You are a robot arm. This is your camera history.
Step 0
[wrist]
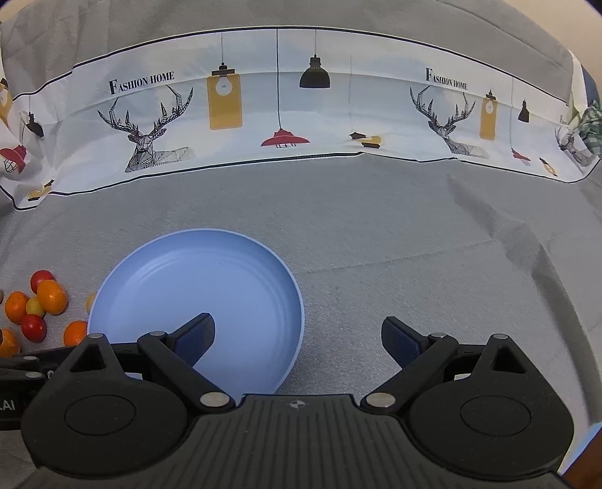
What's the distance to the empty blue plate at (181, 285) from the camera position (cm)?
25.8cm.

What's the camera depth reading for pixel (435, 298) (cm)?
27.2cm.

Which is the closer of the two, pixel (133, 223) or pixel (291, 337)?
Pixel (291, 337).

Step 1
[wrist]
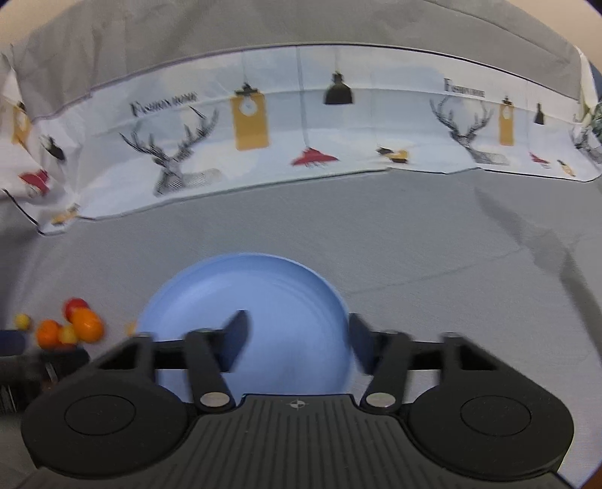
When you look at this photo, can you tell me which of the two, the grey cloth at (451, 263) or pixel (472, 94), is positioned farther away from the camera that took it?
Pixel (472, 94).

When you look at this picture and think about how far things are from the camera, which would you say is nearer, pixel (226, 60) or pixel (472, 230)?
Pixel (472, 230).

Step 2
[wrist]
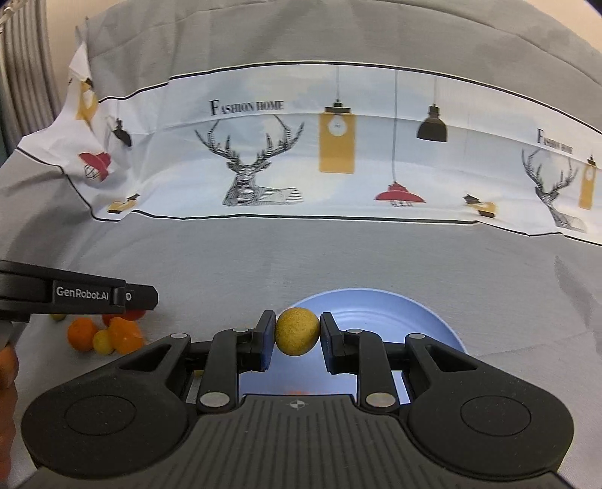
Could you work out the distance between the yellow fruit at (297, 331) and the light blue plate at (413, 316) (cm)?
16.9cm.

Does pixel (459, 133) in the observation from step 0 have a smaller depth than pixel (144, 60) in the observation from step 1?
No.

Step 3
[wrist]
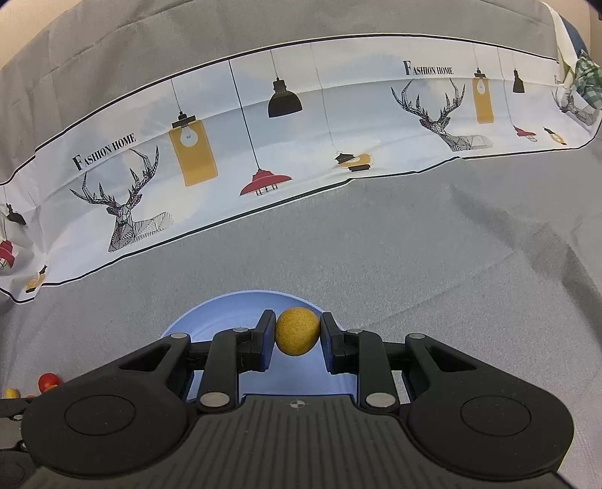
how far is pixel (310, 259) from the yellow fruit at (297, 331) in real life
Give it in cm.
19.1cm.

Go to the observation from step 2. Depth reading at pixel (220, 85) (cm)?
40.6cm.

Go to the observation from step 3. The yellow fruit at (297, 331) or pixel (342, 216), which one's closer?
The yellow fruit at (297, 331).

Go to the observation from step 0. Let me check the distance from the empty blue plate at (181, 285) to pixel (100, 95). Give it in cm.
42.6cm.

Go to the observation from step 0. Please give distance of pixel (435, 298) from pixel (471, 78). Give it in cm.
55.9cm.

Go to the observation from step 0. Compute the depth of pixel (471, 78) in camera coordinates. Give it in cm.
47.2cm.

